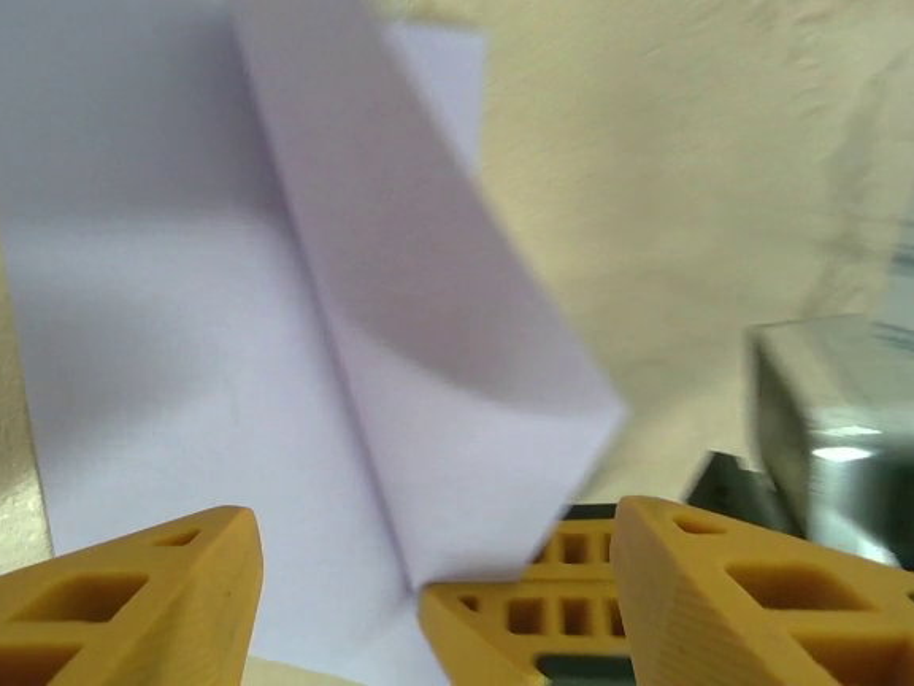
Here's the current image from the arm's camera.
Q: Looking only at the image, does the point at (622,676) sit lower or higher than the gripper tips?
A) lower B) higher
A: A)
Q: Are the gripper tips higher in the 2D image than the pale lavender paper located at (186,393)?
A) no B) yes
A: A)
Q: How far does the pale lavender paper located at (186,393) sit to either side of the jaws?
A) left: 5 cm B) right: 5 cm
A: A)
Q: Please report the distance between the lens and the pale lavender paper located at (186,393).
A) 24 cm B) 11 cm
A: B)
